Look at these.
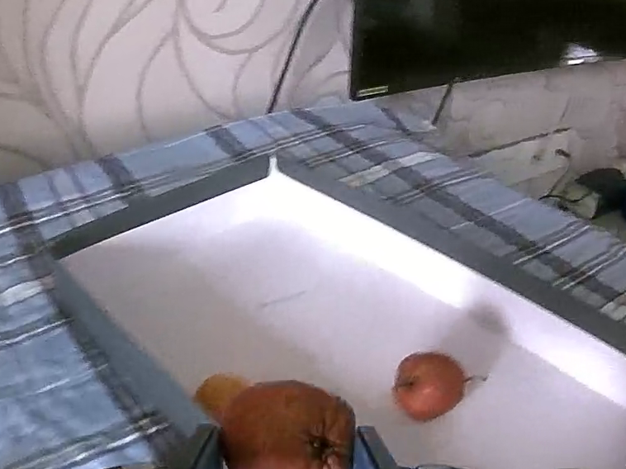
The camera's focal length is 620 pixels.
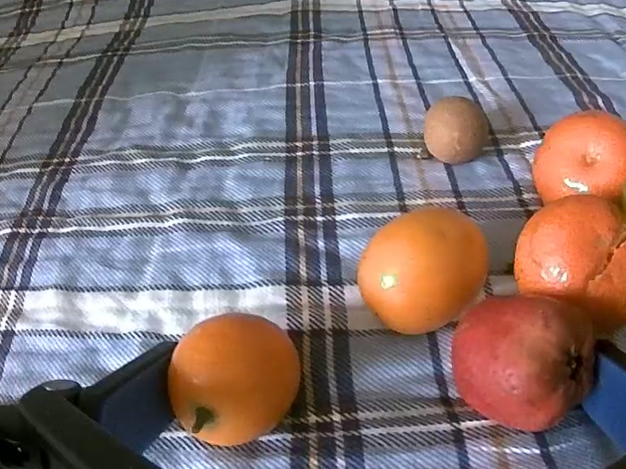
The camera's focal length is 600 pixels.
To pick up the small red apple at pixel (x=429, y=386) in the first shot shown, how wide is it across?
From the image, the width of the small red apple at pixel (x=429, y=386) in the first shot shown is estimated at 3.3 cm.
